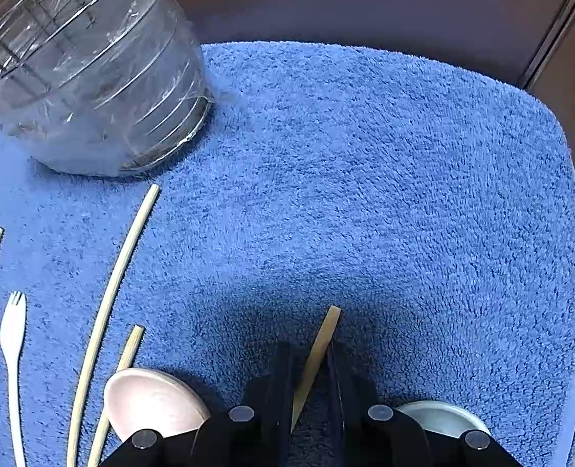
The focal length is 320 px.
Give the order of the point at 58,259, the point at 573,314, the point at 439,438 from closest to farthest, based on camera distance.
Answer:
the point at 439,438, the point at 573,314, the point at 58,259

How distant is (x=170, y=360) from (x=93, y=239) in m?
0.081

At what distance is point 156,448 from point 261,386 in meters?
0.038

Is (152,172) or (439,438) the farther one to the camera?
(152,172)

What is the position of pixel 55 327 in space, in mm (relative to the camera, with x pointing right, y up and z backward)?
(-133, -48, -137)

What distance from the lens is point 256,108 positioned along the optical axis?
0.163m

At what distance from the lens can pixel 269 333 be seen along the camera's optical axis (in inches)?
4.86

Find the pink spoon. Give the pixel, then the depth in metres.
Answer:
(155, 404), 0.098 metres

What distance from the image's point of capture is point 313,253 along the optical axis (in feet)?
0.435

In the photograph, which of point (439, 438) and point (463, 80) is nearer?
point (439, 438)

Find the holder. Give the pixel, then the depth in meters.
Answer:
[82,76], 0.087 meters

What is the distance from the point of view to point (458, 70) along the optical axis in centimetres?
16.1

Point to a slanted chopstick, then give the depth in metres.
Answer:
(319, 341), 0.119 metres

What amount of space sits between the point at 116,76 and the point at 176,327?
10.7cm

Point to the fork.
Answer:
[13, 331]

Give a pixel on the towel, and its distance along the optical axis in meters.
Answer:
[378,178], 0.141 meters

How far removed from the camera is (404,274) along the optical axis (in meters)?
0.125

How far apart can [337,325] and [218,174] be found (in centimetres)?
9.0

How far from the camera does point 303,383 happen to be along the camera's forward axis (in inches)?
4.52

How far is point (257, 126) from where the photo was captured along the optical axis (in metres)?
0.158

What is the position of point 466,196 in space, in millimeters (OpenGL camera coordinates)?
(85, 20, -133)

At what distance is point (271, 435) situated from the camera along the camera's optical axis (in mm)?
68
